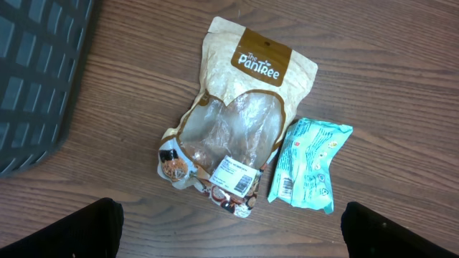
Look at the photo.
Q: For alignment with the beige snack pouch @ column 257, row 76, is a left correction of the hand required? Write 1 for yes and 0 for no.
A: 0
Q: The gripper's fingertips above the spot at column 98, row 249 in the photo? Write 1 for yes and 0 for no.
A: 1
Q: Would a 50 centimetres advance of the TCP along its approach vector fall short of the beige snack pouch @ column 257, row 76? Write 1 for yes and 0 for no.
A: 0
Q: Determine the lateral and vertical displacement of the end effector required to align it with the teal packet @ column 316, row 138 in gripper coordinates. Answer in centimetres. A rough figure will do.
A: right by 11 centimetres / down by 6 centimetres
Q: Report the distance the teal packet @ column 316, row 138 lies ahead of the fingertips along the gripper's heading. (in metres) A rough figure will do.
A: 0.18 metres
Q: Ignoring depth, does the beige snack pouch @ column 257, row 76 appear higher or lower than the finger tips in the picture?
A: higher
